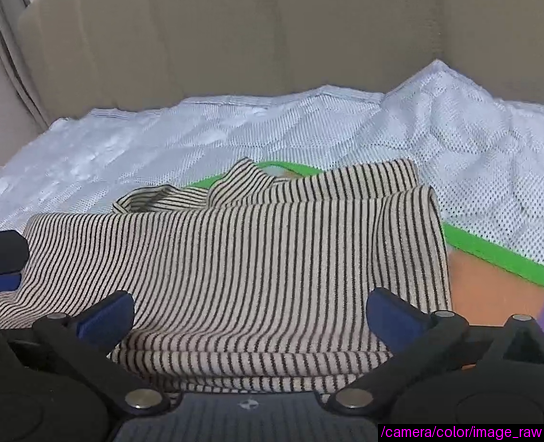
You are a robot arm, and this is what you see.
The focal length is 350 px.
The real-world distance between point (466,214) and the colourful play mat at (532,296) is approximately 6.9 cm.
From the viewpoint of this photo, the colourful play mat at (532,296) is 12.5 cm away.
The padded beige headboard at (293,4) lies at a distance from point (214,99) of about 17.5 cm.
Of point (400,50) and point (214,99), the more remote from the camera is point (214,99).
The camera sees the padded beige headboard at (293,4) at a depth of 33.9 cm.
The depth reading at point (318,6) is 32.8 cm.
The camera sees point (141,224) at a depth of 17.6 cm.
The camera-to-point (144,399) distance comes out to 5.6 cm.
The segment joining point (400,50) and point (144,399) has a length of 36.2 cm.
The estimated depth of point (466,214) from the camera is 18.3 cm.
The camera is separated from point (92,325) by 9.6 cm.
